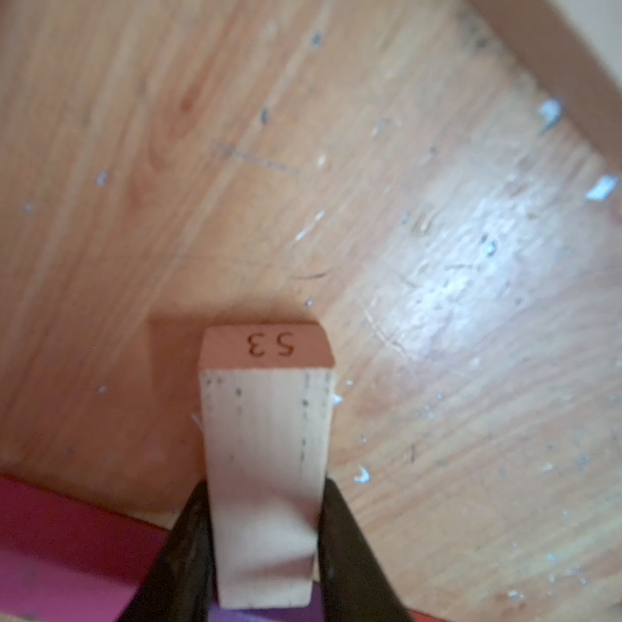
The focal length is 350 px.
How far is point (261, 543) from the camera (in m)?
0.083
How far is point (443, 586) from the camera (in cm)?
11.8
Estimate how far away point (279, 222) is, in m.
0.065
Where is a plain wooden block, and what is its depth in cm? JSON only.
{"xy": [267, 379], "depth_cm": 6.4}
